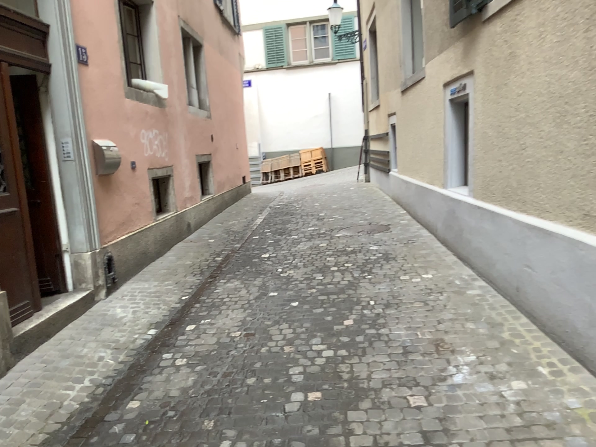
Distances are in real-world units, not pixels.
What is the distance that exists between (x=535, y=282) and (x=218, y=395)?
2193 mm

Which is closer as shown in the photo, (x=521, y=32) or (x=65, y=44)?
(x=521, y=32)

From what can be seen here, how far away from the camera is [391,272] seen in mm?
4934

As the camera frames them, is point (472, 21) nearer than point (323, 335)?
No

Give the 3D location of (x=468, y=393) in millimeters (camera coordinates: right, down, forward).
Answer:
(945, 916, 2662)

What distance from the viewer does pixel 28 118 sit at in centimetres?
411

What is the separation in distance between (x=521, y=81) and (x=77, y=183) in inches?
146

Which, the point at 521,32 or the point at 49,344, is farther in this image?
the point at 49,344

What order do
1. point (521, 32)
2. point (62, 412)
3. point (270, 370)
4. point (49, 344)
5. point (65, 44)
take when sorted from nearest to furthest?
point (62, 412), point (270, 370), point (521, 32), point (49, 344), point (65, 44)

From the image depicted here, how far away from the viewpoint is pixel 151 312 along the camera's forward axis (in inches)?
173

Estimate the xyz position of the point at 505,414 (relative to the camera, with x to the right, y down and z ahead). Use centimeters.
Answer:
(105, 94, 244)

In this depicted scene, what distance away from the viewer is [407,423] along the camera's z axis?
8.01 ft

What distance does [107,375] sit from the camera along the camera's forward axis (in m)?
3.24

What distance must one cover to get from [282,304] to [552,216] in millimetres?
2240

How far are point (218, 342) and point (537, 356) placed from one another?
2.14 metres

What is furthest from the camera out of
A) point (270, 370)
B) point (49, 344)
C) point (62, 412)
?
point (49, 344)

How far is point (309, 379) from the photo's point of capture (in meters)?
2.97

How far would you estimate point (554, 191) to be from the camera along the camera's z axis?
301 centimetres

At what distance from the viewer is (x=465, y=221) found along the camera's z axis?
4738 millimetres

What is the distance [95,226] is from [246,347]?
1989 millimetres

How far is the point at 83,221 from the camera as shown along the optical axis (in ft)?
14.6

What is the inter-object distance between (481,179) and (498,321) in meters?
1.39

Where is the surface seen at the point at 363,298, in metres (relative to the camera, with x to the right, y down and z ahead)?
(0.61, 0.64, 4.27)
